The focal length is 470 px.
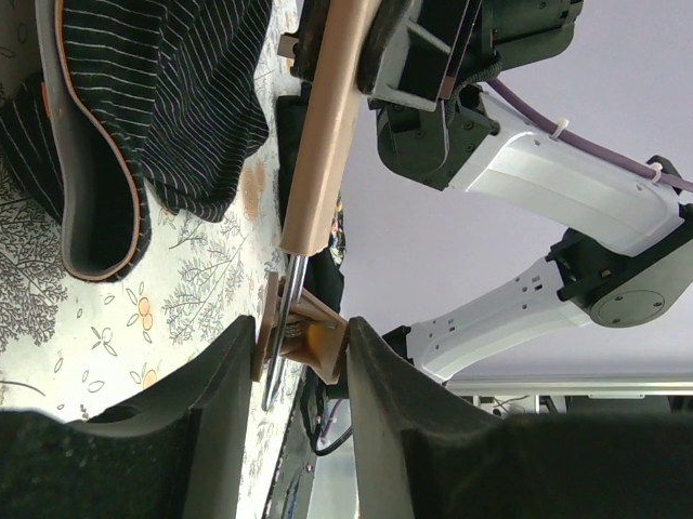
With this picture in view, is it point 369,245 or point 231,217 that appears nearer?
point 231,217

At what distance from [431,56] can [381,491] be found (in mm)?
159

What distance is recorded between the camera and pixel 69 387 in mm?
162

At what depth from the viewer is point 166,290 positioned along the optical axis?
0.239m

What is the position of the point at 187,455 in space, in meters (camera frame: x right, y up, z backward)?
(-0.023, -0.028, -0.065)

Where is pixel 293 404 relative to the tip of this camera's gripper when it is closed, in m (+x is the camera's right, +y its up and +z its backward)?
(-0.042, -0.136, -0.350)

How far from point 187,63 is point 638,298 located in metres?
0.399

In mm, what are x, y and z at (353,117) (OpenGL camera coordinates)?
(2, 41, -136)

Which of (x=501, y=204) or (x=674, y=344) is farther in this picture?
(x=674, y=344)

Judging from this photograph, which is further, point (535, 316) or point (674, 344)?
point (674, 344)

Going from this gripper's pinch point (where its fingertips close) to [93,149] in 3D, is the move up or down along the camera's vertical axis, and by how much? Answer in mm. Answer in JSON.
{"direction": "up", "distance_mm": 54}

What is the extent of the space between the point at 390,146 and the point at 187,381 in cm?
25.0

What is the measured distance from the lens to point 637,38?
723mm

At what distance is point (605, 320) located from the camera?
0.437 meters

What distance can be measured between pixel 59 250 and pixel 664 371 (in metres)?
1.091

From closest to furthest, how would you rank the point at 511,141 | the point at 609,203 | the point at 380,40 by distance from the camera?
the point at 380,40 → the point at 511,141 → the point at 609,203

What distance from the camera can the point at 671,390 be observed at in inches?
37.02

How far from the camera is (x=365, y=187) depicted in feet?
2.715

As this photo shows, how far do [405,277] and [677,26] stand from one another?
0.555 m

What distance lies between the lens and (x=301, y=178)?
128 mm

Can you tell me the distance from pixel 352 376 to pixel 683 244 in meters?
0.352

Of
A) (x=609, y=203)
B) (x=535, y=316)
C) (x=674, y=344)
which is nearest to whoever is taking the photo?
(x=609, y=203)

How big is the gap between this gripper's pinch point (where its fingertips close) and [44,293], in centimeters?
9.0

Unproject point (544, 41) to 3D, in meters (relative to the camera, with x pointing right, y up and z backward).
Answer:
(0.114, 0.127, -0.280)

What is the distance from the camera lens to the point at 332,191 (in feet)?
0.447

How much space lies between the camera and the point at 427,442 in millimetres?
52

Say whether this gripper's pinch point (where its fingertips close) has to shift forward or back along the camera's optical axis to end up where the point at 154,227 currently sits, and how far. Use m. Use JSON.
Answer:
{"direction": "forward", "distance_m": 0.083}
